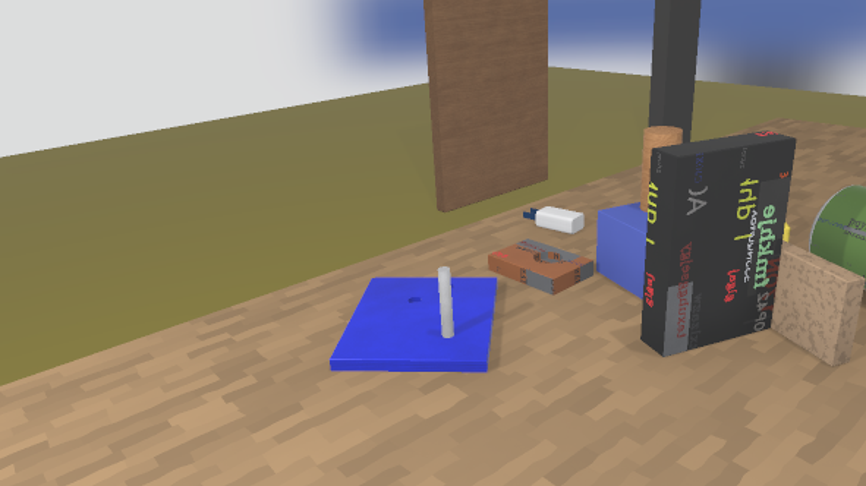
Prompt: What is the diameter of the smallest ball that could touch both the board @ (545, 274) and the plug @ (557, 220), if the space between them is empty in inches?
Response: 2

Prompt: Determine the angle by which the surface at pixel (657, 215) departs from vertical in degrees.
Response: 0

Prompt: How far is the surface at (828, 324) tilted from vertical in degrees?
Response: 0

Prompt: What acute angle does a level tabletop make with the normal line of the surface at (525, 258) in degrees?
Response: 90

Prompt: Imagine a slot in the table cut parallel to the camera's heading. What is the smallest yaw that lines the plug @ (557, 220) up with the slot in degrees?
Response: 46

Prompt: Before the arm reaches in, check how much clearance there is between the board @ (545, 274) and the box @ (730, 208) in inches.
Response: 4

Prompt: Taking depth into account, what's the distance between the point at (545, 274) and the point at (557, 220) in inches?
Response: 5

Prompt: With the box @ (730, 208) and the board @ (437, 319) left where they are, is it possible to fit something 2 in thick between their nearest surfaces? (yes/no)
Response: yes

